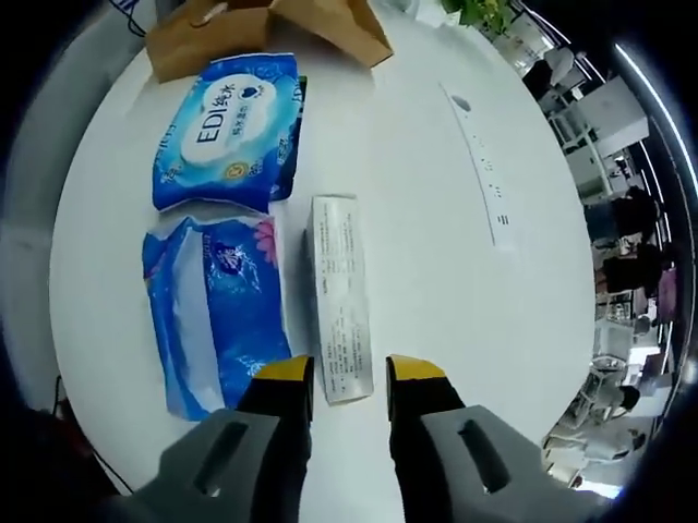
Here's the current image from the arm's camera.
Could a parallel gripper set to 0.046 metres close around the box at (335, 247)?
Yes

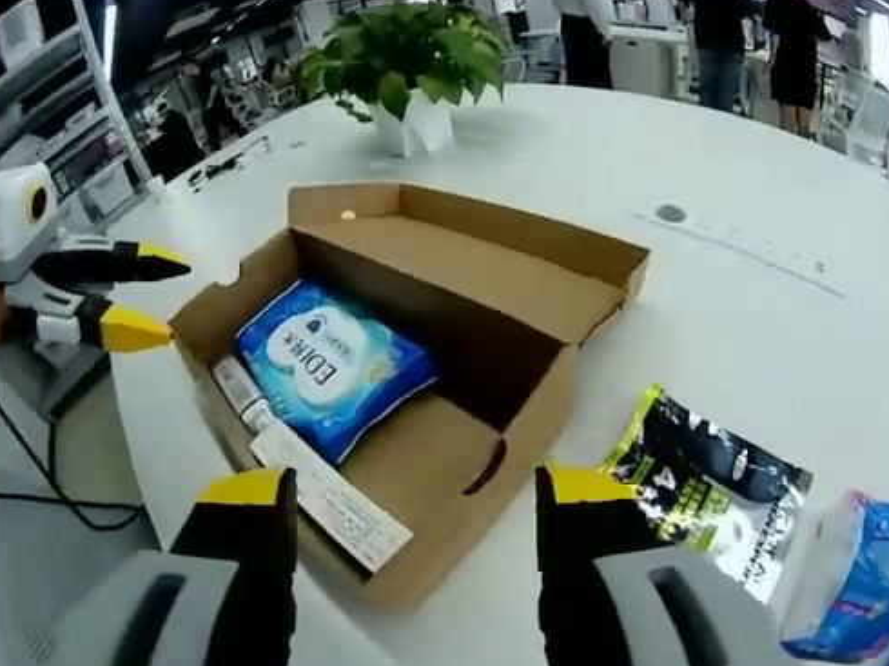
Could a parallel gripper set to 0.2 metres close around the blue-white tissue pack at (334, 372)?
Yes

